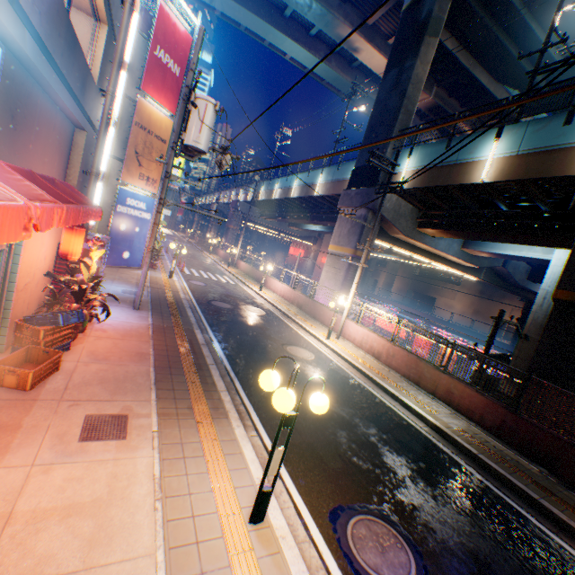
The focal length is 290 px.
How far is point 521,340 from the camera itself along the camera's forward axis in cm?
1817

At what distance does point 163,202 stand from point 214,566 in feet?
33.0

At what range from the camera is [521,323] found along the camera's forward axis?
3622cm

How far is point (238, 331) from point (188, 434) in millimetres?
7219

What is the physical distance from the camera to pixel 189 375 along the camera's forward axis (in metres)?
7.32

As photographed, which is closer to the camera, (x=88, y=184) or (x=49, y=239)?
(x=49, y=239)

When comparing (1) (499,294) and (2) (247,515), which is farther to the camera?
(1) (499,294)

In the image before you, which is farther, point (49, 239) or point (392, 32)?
point (392, 32)

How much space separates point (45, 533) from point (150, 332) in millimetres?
6350

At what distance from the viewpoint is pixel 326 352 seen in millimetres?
13242

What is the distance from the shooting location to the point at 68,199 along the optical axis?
5.00 m

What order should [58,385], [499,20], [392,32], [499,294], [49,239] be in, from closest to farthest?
[58,385] < [49,239] < [499,20] < [392,32] < [499,294]

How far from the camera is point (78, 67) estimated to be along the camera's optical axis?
257 inches

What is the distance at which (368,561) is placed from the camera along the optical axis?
13.6 feet

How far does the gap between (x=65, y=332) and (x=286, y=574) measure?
20.9 feet

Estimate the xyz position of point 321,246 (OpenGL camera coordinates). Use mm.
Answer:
(6357, 7714, -54250)

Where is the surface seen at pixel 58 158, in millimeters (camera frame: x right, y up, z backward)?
(-6008, 3388, -7555)

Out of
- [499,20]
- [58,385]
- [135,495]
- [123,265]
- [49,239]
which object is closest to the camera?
[135,495]

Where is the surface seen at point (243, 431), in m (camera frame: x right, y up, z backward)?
(-0.88, -2.91, -5.80)

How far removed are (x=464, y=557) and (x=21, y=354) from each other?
873 cm

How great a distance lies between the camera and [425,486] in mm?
6121

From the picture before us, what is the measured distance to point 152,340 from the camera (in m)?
8.62

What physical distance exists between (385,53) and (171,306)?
2983cm
